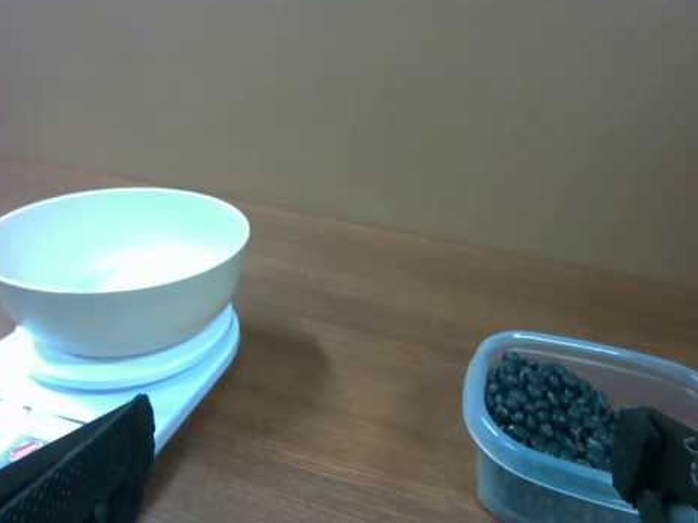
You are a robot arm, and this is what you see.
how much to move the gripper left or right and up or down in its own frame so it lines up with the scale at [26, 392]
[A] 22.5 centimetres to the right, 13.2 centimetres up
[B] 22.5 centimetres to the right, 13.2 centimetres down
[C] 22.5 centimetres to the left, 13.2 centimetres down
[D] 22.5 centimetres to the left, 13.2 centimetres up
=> [C]
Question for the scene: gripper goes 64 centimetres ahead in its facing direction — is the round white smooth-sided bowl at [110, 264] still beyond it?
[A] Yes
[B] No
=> [B]
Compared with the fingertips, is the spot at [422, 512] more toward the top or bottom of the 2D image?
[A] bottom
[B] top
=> [A]
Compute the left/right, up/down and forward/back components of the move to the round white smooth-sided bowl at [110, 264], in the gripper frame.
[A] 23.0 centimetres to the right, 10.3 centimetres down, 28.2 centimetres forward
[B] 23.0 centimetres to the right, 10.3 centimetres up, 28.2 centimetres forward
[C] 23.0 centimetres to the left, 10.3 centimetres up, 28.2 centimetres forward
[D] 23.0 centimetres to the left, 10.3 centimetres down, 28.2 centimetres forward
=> [D]
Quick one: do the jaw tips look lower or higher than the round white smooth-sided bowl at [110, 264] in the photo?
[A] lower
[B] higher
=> [A]
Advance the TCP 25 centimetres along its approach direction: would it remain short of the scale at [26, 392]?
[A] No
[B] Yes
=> [A]
